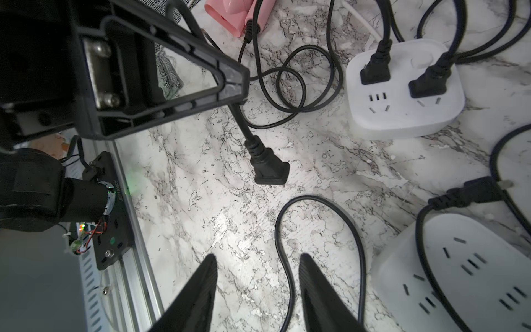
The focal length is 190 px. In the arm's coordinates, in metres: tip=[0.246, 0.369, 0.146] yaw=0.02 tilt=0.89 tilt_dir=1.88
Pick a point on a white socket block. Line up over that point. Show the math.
White socket block: pixel (386, 114)
Where the gripper would land: (297, 252)
Error right in the picture ≈ 0.105 m
Error up in the picture ≈ 0.126 m
Picture right, in the arm's axes = (cos(yaw), sin(yaw)) = (cos(0.02), sin(0.02)) = (1.000, 0.020)
Picture up, in the arm's axes = (-sin(yaw), cos(yaw)) = (-0.020, 1.000)
Move = error right × picture right + error up × picture up = 0.105 × (1.000, 0.020) + 0.126 × (-0.020, 1.000) = (0.102, 0.128) m
Goal = tip + move = (0.246, 0.369) + (0.102, 0.128) = (0.348, 0.497) m
Distance to move = √(0.102² + 0.128²) = 0.164 m
Lined up to begin with (within 0.02 m)? 0.164 ≥ 0.02, so no
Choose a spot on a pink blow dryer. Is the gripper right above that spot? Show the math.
Pink blow dryer: pixel (231, 13)
Where the gripper would land: (297, 252)
Error right in the picture ≈ -0.081 m
Error up in the picture ≈ 0.348 m
Picture right, in the arm's axes = (cos(yaw), sin(yaw)) = (cos(0.02), sin(0.02)) = (1.000, 0.020)
Picture up, in the arm's axes = (-sin(yaw), cos(yaw)) = (-0.020, 1.000)
Move = error right × picture right + error up × picture up = -0.081 × (1.000, 0.020) + 0.348 × (-0.020, 1.000) = (-0.088, 0.346) m
Goal = tip + move = (0.246, 0.369) + (-0.088, 0.346) = (0.158, 0.715) m
Distance to move = √((-0.088)² + 0.346²) = 0.357 m
Lined up (within 0.02 m)? 0.357 ≥ 0.02, so no
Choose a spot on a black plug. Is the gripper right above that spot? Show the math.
Black plug: pixel (375, 73)
Where the gripper would land: (297, 252)
Error right in the picture ≈ 0.100 m
Error up in the picture ≈ 0.166 m
Picture right, in the arm's axes = (cos(yaw), sin(yaw)) = (cos(0.02), sin(0.02)) = (1.000, 0.020)
Picture up, in the arm's axes = (-sin(yaw), cos(yaw)) = (-0.020, 1.000)
Move = error right × picture right + error up × picture up = 0.100 × (1.000, 0.020) + 0.166 × (-0.020, 1.000) = (0.097, 0.168) m
Goal = tip + move = (0.246, 0.369) + (0.097, 0.168) = (0.343, 0.537) m
Distance to move = √(0.097² + 0.168²) = 0.194 m
Lined up (within 0.02 m)? 0.194 ≥ 0.02, so no
